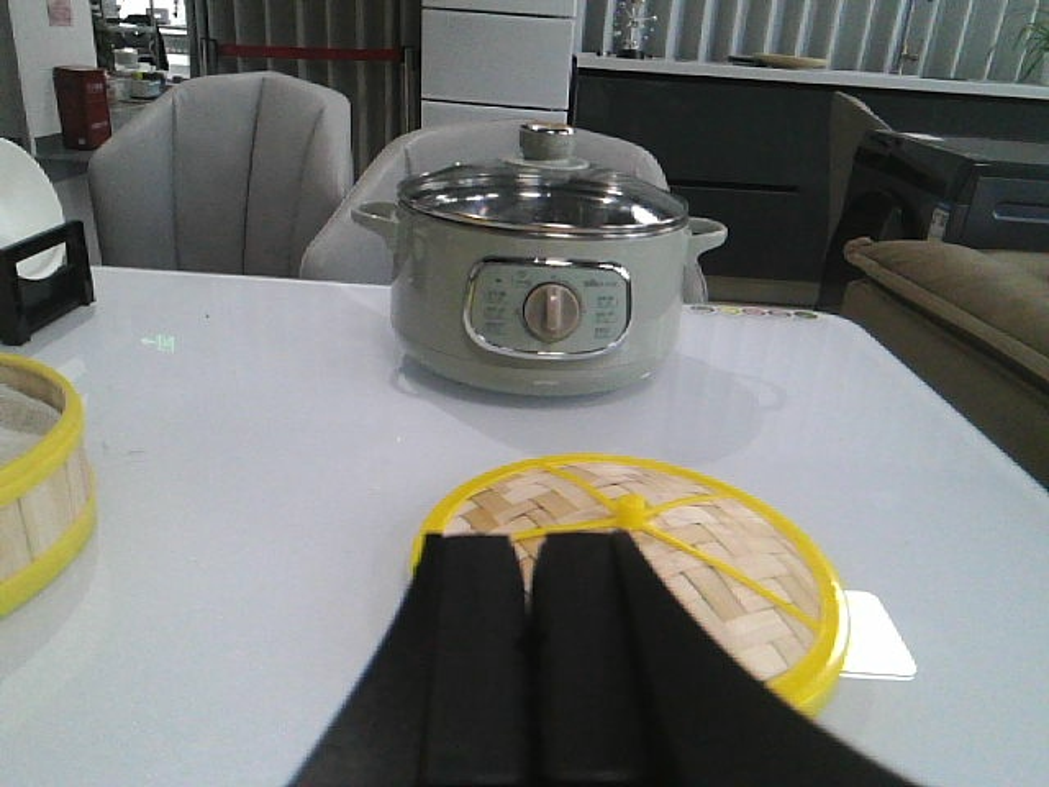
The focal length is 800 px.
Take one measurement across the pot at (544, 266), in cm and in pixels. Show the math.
Actual size ≈ 25.7 cm
Edges: (398, 337), (686, 205)
Size in the image = √((686 - 398)² + (337 - 205)²) = 317 px
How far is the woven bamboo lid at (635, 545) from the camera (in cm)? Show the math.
Actual size ≈ 21.1 cm
Edges: (473, 480), (846, 629)
Size in the image = √((846 - 473)² + (629 - 480)²) = 402 px
Distance = focal length × actual size / size in the image = 800 × 21.1 / 402 = 42.0 cm
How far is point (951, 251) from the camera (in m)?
1.499
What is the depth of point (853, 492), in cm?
53.9
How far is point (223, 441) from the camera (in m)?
0.544
